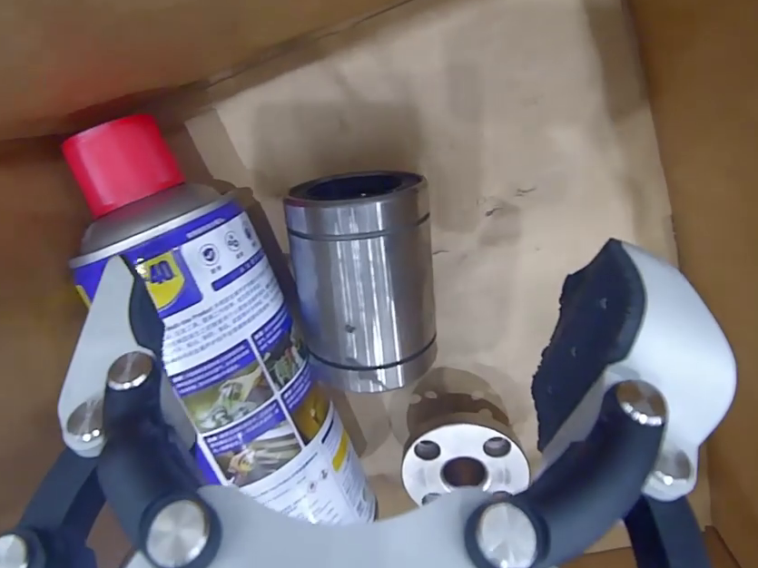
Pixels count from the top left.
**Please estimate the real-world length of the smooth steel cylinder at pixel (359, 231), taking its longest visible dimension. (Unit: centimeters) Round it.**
8 centimeters.

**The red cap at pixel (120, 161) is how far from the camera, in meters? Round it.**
0.14 meters.

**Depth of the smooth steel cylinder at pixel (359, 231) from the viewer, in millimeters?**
132 millimeters.

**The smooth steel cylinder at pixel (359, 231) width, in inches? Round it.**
2 inches.

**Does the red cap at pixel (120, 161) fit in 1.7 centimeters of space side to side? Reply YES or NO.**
NO.

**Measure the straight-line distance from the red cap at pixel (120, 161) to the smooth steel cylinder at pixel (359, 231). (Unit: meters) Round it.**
0.08 meters.

